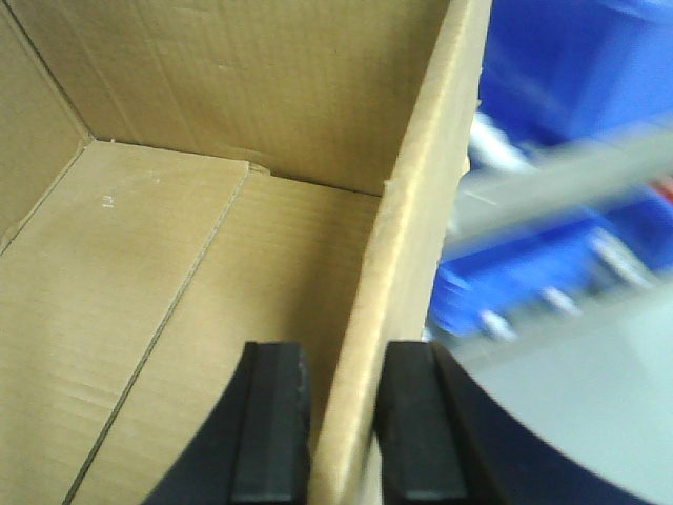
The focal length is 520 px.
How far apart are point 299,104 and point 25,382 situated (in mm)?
228

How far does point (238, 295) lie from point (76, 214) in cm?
14.3

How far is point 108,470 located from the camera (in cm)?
26.8

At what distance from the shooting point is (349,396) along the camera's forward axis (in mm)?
90

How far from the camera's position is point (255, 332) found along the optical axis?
0.301m

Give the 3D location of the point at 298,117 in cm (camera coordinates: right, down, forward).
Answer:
(-2.4, -7.3, 31.9)

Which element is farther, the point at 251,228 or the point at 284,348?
the point at 251,228

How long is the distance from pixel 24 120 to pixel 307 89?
19.9 cm

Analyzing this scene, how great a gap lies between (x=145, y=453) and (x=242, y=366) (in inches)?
8.47

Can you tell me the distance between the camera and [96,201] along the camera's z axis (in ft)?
1.222

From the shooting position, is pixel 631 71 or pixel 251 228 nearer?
pixel 251 228

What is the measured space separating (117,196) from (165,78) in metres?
0.096

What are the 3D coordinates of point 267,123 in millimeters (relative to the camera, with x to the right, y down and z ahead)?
(-45, -72, 332)

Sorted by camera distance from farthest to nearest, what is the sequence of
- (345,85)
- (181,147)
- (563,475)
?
(181,147) > (345,85) > (563,475)

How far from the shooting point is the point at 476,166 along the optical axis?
1.772 ft

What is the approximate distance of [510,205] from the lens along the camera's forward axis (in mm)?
516

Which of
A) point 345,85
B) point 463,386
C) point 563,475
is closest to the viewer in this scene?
point 563,475

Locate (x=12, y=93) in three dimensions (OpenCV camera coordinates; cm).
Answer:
(-21.1, -9.3, 33.7)

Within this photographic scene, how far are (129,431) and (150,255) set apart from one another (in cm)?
11.3

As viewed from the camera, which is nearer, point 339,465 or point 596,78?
point 339,465

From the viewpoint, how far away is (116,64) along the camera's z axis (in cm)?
33.3

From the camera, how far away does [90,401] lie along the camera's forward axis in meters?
0.293

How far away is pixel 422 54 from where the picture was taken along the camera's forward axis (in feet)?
0.849
